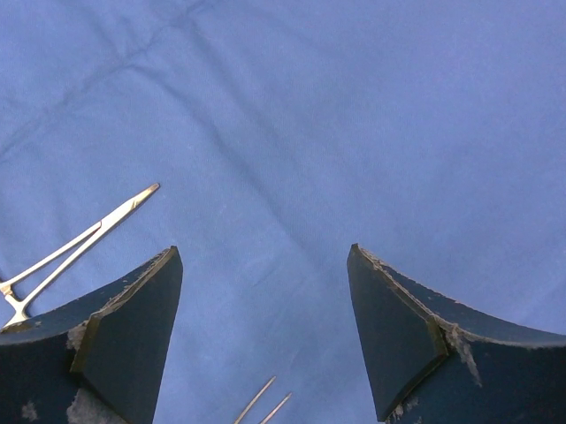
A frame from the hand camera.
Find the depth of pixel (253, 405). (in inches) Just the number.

9.5

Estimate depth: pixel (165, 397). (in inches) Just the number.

9.2

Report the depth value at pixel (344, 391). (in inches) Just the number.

9.8

